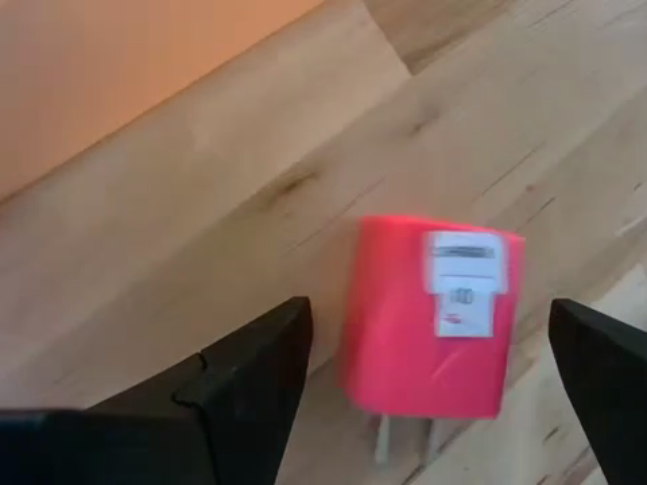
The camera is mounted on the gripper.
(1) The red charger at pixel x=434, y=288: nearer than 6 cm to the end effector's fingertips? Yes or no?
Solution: yes
